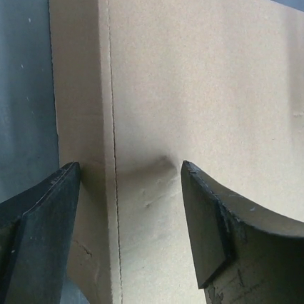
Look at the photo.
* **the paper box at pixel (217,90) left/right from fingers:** 0.054 m to the right
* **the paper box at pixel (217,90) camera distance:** 0.172 m
